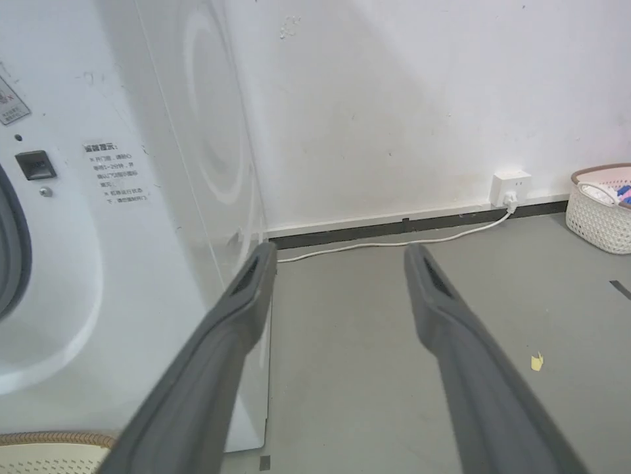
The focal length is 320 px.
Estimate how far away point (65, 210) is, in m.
0.260
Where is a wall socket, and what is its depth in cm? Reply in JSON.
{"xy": [509, 184], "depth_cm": 87.6}
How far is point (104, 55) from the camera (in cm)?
19.3
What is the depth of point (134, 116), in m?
0.213
